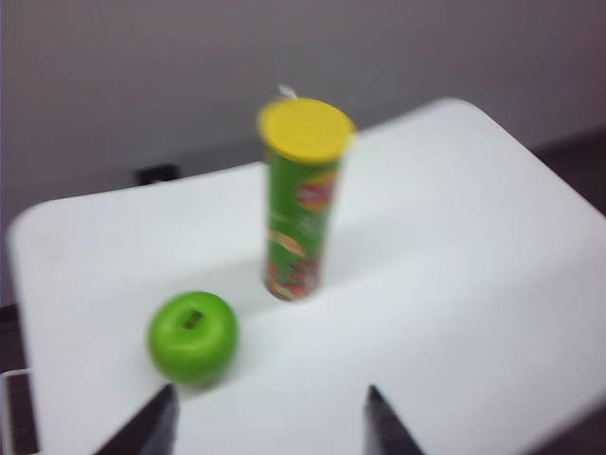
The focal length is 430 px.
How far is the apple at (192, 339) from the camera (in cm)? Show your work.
Physical size ≈ 7.7 cm
Endpoints: (192, 292), (192, 383)
Size in the image = 383 - 292 = 91 px
Distance from the camera = focal length · physical size / size in the image = 430 · 7.7 / 91 = 36.4 cm
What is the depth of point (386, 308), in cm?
46.9
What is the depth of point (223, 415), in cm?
38.1
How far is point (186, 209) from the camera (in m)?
0.531
